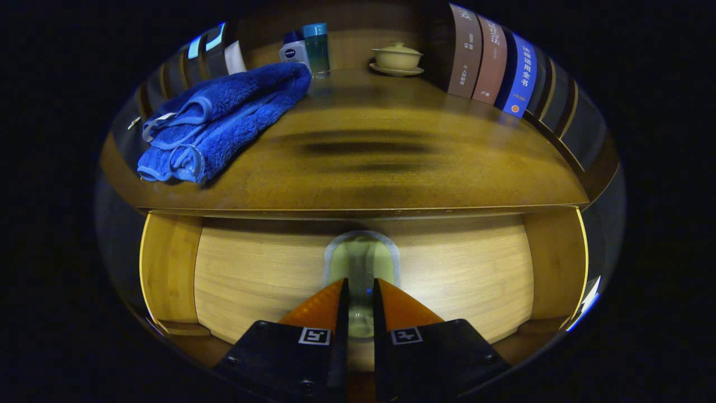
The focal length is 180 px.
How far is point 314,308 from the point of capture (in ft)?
0.28

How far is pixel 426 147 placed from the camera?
0.11 metres

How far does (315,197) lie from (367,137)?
6.1 cm

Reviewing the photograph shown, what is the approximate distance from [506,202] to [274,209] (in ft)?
0.43

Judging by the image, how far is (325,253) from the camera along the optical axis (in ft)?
0.45

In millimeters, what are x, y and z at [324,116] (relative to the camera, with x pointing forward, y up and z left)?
(134, 90, 32)

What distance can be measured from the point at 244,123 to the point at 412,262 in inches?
7.03

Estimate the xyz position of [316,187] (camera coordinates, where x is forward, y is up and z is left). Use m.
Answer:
(0.094, 0.013, 0.024)

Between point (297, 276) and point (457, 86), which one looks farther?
point (457, 86)

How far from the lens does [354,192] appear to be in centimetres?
8.8

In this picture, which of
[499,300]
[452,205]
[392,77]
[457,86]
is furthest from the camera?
[392,77]

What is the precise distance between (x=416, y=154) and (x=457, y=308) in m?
0.14

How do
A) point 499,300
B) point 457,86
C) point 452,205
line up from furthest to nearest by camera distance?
point 457,86 → point 499,300 → point 452,205

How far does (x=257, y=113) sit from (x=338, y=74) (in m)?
0.20

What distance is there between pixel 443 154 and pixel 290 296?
161 mm

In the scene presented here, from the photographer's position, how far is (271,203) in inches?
3.50

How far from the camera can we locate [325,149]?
0.358ft

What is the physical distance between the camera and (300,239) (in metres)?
0.14

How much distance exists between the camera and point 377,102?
14.7 cm

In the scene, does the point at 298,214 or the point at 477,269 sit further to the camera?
the point at 477,269

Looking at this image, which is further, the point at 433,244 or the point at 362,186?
the point at 433,244

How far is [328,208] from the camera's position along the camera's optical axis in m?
0.08

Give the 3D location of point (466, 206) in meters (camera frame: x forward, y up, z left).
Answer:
(0.084, 0.002, -0.054)
